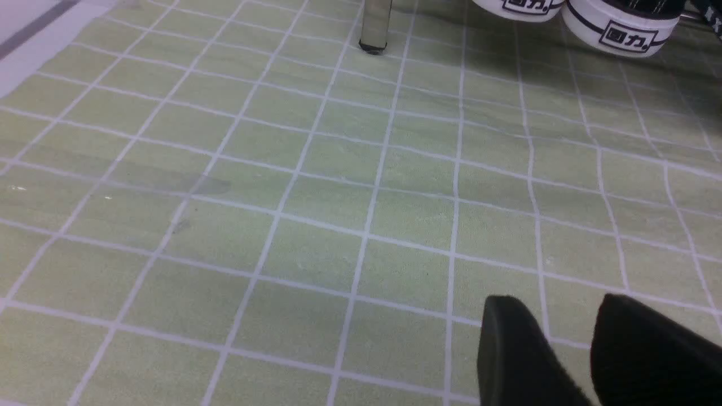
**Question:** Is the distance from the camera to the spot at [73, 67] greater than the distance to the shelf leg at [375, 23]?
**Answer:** no

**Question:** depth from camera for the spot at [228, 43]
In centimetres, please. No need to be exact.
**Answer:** 39 cm

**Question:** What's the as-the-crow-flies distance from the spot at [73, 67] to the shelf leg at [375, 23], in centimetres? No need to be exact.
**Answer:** 22 cm

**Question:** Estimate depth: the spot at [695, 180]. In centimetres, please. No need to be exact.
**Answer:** 35 cm

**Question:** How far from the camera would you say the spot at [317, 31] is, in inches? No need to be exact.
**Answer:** 17 in

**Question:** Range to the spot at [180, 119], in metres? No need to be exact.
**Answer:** 0.32 m

